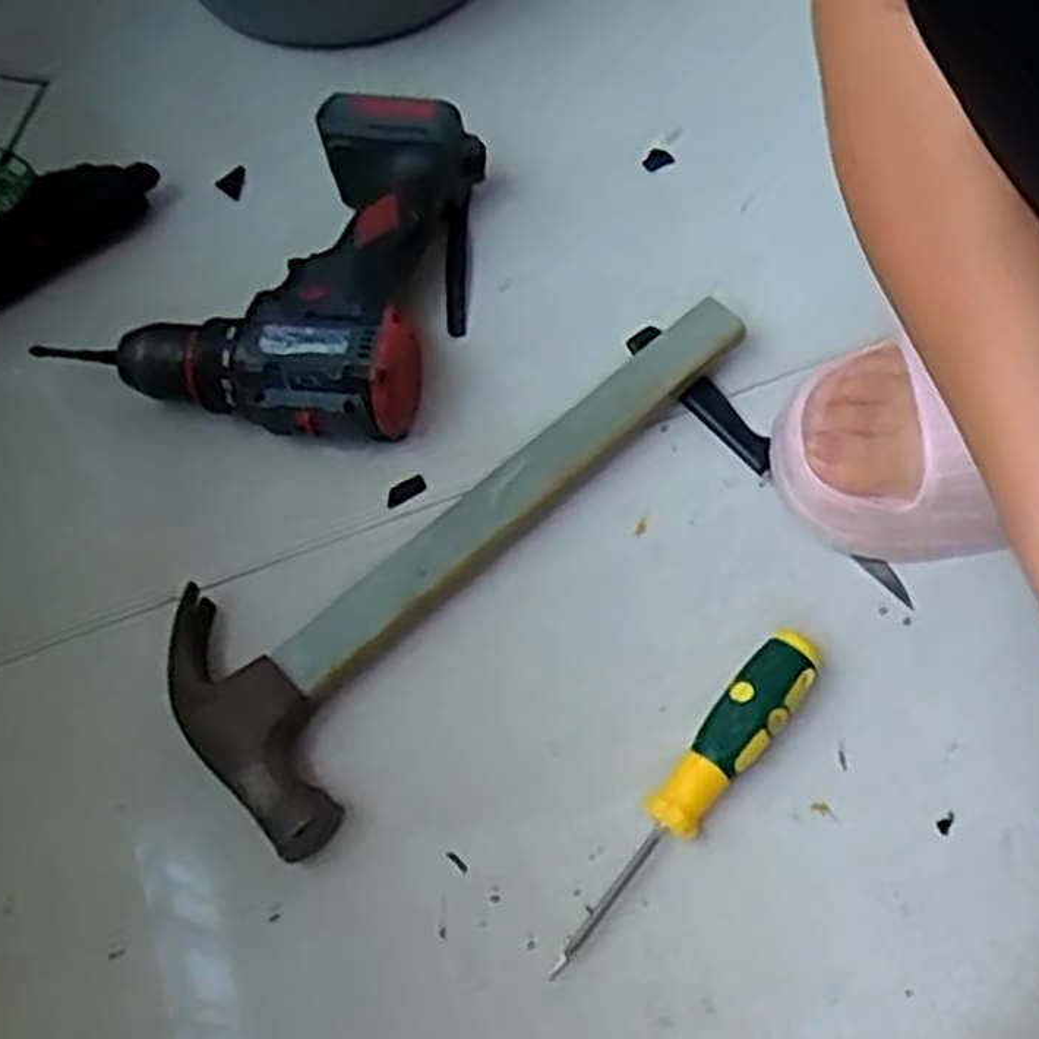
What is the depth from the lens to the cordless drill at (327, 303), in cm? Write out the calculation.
Edge pixels: (127, 385), (456, 107)
Real span across the line of sight ≈ 22.0 cm
Span in pixels = √((456 − 127)² + (385 − 107)²) = 431 px
Focal length ≈ 1060 px
Depth = focal length × real span ÷ span in pixels = 1060 × 22.0 ÷ 431 = 54.1 cm
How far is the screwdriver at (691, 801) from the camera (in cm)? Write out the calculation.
Edge pixels: (808, 639), (552, 980)
Real span across the line of sight ≈ 17.3 cm
Span in pixels = √((808 − 552)² + (980 − 639)²) = 426 px
Depth = focal length × real span ÷ span in pixels = 1060 × 17.3 ÷ 426 = 43.0 cm
